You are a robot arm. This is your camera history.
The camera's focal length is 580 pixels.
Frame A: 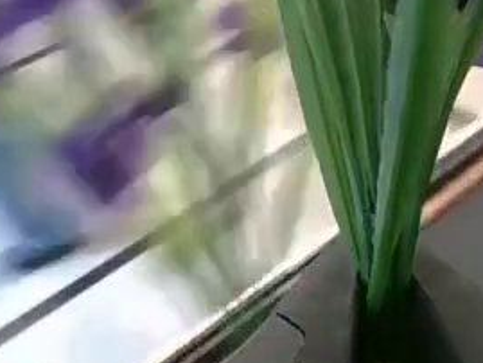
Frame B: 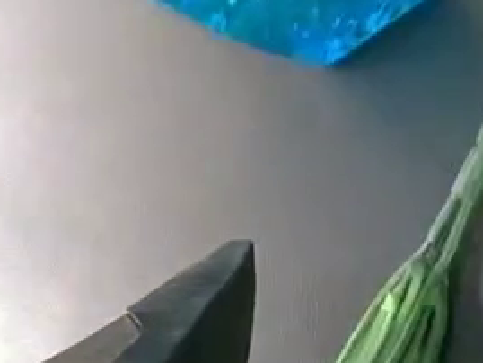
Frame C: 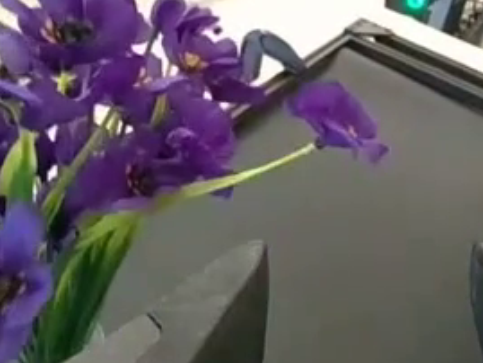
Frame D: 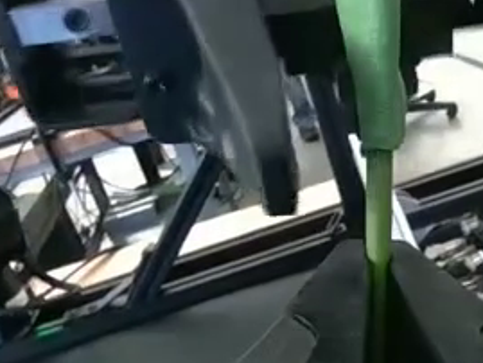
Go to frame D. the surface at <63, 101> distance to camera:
6 inches.
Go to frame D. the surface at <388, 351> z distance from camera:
3 inches.
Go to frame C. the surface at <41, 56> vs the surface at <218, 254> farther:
The surface at <218, 254>.
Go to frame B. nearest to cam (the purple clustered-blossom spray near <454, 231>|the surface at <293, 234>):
The purple clustered-blossom spray near <454, 231>.
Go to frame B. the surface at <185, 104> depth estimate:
8 inches.
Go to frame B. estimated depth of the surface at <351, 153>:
6 inches.
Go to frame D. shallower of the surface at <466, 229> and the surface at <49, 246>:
The surface at <466, 229>.
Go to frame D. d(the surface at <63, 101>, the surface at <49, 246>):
78 inches.
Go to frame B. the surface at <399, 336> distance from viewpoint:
5 inches.
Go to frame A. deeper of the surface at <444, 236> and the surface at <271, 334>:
The surface at <444, 236>.
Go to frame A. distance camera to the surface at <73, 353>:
73 inches.
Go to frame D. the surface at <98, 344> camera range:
21 inches.
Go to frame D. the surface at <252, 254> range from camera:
24 inches.
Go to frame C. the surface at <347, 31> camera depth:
34 inches.
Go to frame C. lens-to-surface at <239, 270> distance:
4 inches.
